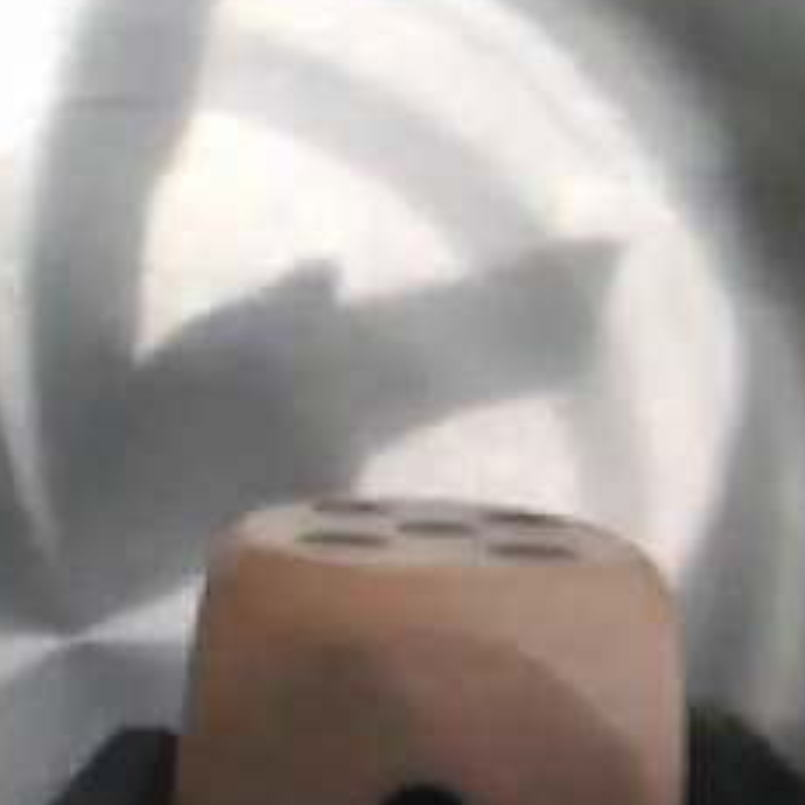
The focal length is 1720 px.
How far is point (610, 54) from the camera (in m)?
0.160
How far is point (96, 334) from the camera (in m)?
0.162
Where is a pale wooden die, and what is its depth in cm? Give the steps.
Location: (432, 754)
Edges: (179, 757), (681, 803)
Size in the image = sqrt((681 - 179)^2 + (803 - 757)^2) = 504 px
Actual size ≈ 3.0 cm
Depth = focal length * actual size / size in the image = 1720 * 3.0 / 504 = 10.2 cm
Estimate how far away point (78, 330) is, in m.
0.161
